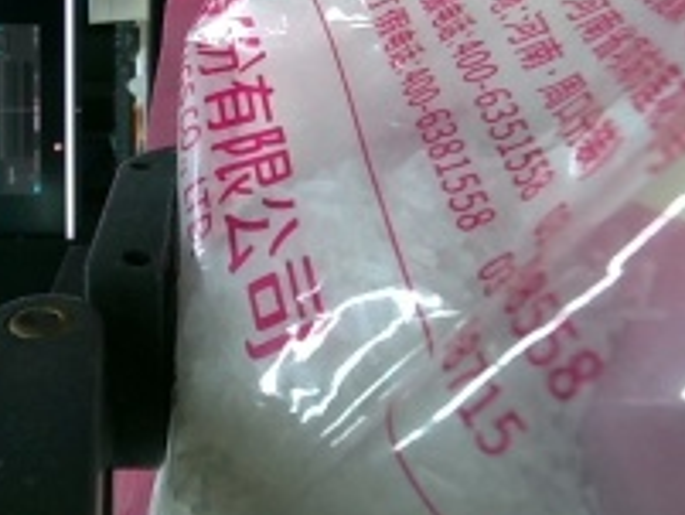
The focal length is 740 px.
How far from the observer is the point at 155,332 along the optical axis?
8.8 centimetres

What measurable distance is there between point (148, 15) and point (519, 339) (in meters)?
1.144

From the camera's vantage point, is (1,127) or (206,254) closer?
(206,254)

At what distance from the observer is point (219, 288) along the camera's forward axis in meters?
0.092

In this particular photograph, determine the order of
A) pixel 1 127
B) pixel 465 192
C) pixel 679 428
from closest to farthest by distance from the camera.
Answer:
pixel 679 428 < pixel 465 192 < pixel 1 127

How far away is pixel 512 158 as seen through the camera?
0.099 metres

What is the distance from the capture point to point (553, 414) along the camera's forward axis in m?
0.080

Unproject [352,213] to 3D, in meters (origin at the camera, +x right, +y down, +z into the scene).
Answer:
(0.001, -0.006, 0.097)

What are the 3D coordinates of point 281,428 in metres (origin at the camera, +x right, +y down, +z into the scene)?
(-0.007, 0.019, 0.085)

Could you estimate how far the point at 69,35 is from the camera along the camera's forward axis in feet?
4.683

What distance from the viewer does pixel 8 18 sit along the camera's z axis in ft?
4.681

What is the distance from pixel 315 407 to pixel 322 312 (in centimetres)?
1.1

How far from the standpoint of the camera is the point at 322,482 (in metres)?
0.081

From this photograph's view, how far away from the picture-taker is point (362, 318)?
89 millimetres

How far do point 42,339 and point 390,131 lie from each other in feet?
0.191

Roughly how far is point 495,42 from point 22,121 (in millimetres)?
1543

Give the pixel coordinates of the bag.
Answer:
[574, 226]

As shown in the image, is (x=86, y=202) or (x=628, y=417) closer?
(x=628, y=417)
